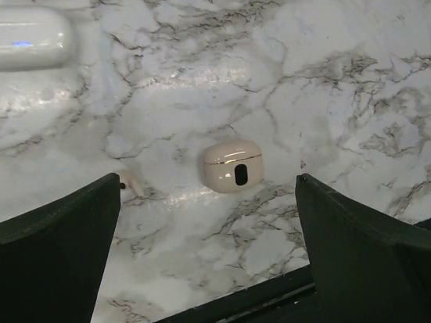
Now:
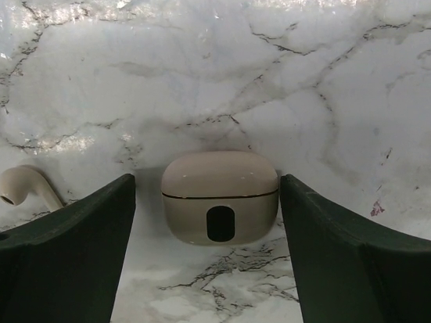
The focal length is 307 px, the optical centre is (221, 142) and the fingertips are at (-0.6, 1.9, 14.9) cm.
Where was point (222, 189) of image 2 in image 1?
[239, 156]
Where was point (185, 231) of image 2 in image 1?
[223, 183]
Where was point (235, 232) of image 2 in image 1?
[247, 179]
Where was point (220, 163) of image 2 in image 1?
[233, 145]
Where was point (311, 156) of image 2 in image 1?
[268, 140]
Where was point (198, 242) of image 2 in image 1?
[228, 191]
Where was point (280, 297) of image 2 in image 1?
[268, 229]
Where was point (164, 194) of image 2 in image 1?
[210, 164]
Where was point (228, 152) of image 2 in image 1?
[231, 142]
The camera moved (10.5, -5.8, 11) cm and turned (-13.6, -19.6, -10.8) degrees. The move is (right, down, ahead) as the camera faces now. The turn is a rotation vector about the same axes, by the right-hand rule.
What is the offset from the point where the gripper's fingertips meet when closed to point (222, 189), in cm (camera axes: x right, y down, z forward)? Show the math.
In image 1: (239, 156)
Lens distortion: small
Without the rotation = (239, 156) rotated by (13.6, 19.6, 10.8) degrees = (356, 94)
Disparity in x = 356 - 222 = 134 px
Pixels from centre = 356 - 221 = 135 px
Depth = (focal length * move right - pixels from centre * move ahead) / disparity = (307 * 10.5 - 135 * 11) / 134 = (3223.5 - 1485) / 134 = 1738.5 / 134 = 13.0 cm
Right of the camera = (x - centre x) * depth / focal length = (222 - 221) * 13.0 / 307 = 0.0 cm
Down from the camera = (y - centre y) * depth / focal length = (189 - 142) * 13.0 / 307 = 2.0 cm
From the fingertips = (right, down, depth) - fingertips = (0.0, 2.0, 13.0) - (-0.6, 1.9, 14.9) = (0.6, 0.1, -1.9) cm
Is that point where the fingertips would close? maybe
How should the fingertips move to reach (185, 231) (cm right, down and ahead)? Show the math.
In image 1: (223, 183)
Lens distortion: small
Without the rotation = (223, 183) rotated by (13.6, 19.6, 10.8) degrees = (331, 120)
Disparity in x = 331 - 185 = 146 px
Pixels from centre = 331 - 221 = 110 px
Depth = (focal length * move right - pixels from centre * move ahead) / disparity = (307 * 10.5 - 110 * 11) / 146 = (3223.5 - 1210) / 146 = 2013.5 / 146 = 13.8 cm
Right of the camera = (x - centre x) * depth / focal length = (185 - 221) * 13.8 / 307 = -1.6 cm
Down from the camera = (y - centre y) * depth / focal length = (231 - 142) * 13.8 / 307 = 4.0 cm
From the fingertips = (right, down, depth) - fingertips = (-1.6, 4.0, 13.8) - (-0.6, 1.9, 14.9) = (-1.0, 2.1, -1.1) cm
Is that point where the fingertips would close? yes
